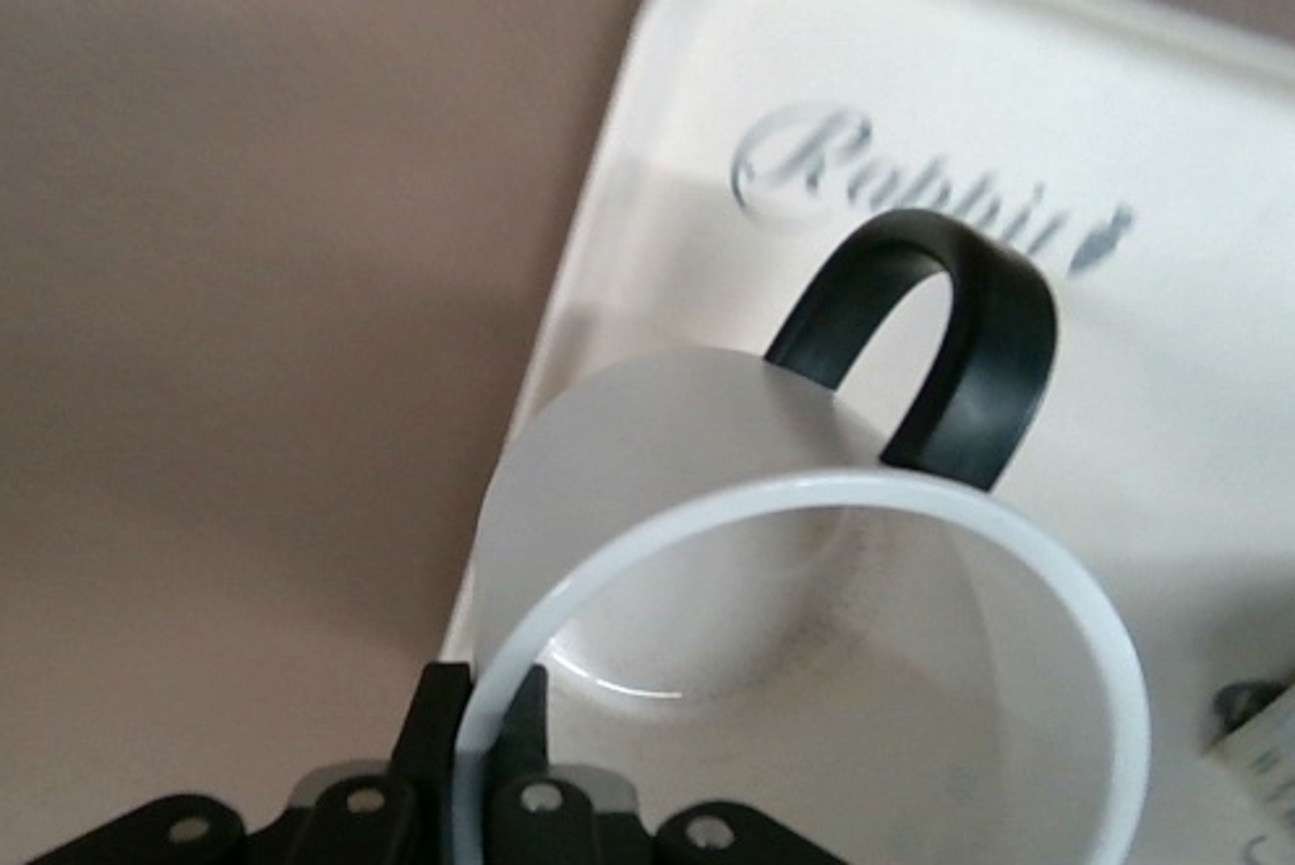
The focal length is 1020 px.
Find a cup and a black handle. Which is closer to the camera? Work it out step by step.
Cup: at (787, 612), depth ≈ 20.2 cm
Black handle: at (967, 419), depth ≈ 12.0 cm
Depths: 12.0 < 20.2
Answer: black handle
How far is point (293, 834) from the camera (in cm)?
12.0
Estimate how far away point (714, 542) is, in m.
0.20
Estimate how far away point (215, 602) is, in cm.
26.2
